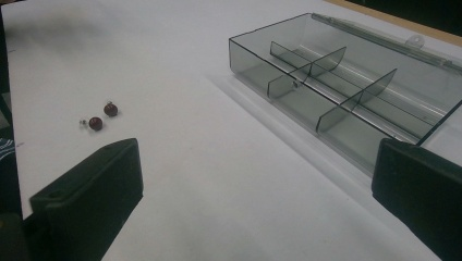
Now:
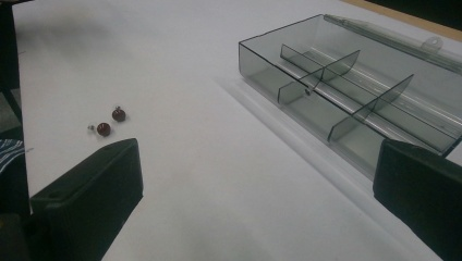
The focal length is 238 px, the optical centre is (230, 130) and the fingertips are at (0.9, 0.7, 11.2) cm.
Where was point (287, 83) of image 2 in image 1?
[276, 77]
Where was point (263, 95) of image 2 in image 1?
[253, 90]
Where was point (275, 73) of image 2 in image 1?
[265, 68]
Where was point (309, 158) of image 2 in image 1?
[299, 149]
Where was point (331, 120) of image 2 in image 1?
[319, 111]
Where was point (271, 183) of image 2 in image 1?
[263, 173]
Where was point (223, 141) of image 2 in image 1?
[215, 134]
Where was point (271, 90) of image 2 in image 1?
[261, 85]
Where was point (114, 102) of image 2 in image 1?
[106, 98]
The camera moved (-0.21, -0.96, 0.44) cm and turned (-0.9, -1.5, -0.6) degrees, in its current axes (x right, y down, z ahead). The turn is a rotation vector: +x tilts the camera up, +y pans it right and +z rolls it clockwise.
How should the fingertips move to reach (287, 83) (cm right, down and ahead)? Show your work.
In image 1: (276, 77)
Lens distortion: small
Without the rotation = (276, 77) rotated by (0.9, 1.5, 0.6) degrees = (283, 73)
Parallax in y = 73 − 83 = -10 px
Pixels from centre = 73 − 130 = -57 px
Depth = (focal length × move down − pixels from centre × move ahead) / parallax = (238 × (-0.96) − (-57) × 0.44) / (-10) = (-228.48 − (-25.08)) / (-10) = -203.4 / (-10) = 20.3 cm
Right of the camera = (x − centre x) × depth / focal length = (287 − 230) × 20.3 / 238 = 4.9 cm
Down from the camera = (y − centre y) × depth / focal length = (83 − 130) × 20.3 / 238 = -4.0 cm
Offset = (right, down, depth) − fingertips = (4.9, -4.0, 20.3) − (0.9, 0.7, 11.2) = (4.0, -4.7, 9.1) cm
If I closed now, would that point be between the fingertips? no
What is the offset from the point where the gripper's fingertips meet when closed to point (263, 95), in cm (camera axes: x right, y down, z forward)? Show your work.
In image 1: (253, 90)
Lens distortion: small
Without the rotation = (253, 90) rotated by (0.9, 1.5, 0.6) degrees = (260, 86)
Parallax in y = 86 − 95 = -9 px, too small to triangulate
Depth ≈ 24.1 cm
Right of the camera = (x − centre x) × depth / focal length = (263 − 230) × 24.1 / 238 = 3.3 cm
Down from the camera = (y − centre y) × depth / focal length = (95 − 130) × 24.1 / 238 = -3.5 cm
Offset = (right, down, depth) − fingertips = (3.3, -3.5, 24.1) − (0.9, 0.7, 11.2) = (2.4, -4.2, 12.9) cm
If I closed now, would that point be between the fingertips? no
